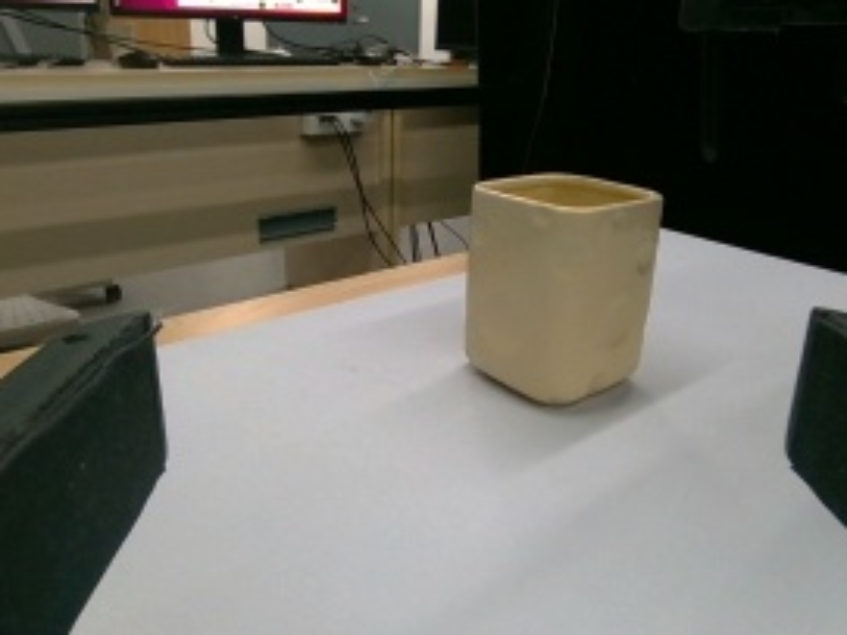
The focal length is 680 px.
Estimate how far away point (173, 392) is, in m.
0.377
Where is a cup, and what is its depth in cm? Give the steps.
Location: (567, 289)
Edge pixels: (467, 281), (647, 297)
Apparent size = sqrt((647 - 467)^2 + (297 - 281)^2) = 181 px
Physical size: about 9.7 cm
Depth = focal length * physical size / apparent size = 680 * 9.7 / 181 = 36.4 cm
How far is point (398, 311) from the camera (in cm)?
49.8
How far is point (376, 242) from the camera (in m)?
1.754
